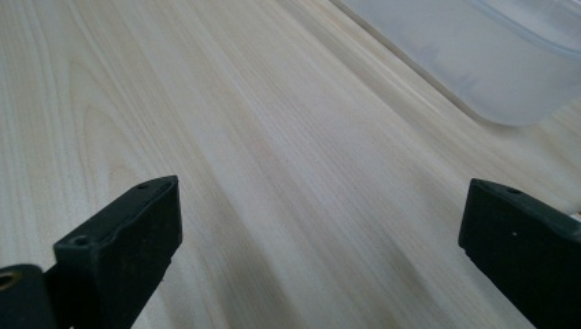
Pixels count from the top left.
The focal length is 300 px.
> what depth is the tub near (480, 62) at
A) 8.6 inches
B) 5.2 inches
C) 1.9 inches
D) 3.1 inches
B
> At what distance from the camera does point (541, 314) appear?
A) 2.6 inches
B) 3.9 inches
A
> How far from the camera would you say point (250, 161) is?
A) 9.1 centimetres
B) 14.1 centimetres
B
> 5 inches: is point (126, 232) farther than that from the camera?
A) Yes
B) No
B
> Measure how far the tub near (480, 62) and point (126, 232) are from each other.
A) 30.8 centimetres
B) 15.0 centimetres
B
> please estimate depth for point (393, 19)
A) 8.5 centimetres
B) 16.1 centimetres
B
